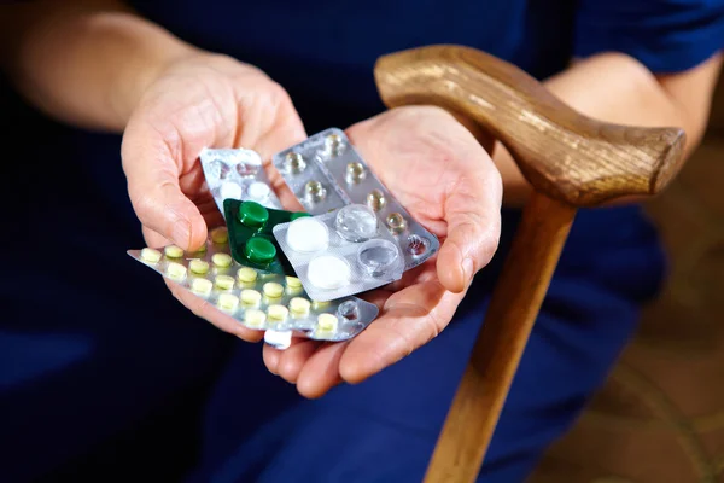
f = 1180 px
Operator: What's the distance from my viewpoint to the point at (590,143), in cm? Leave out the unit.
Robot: 44.8
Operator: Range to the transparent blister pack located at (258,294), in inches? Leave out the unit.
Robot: 17.4
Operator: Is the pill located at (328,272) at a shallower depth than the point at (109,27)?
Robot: yes
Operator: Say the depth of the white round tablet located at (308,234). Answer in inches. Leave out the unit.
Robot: 18.3
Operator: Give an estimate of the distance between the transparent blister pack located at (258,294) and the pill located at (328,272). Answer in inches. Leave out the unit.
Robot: 1.1
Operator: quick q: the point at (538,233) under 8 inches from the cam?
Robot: no
